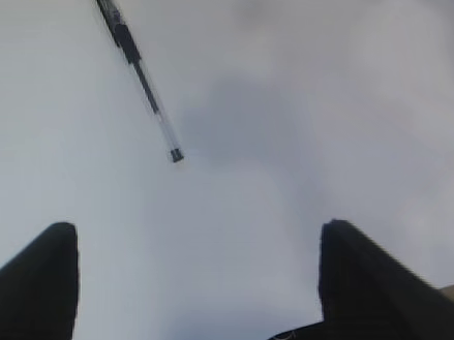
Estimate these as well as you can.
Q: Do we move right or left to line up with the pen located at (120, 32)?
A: Left.
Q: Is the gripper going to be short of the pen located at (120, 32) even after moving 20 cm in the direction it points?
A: Yes.
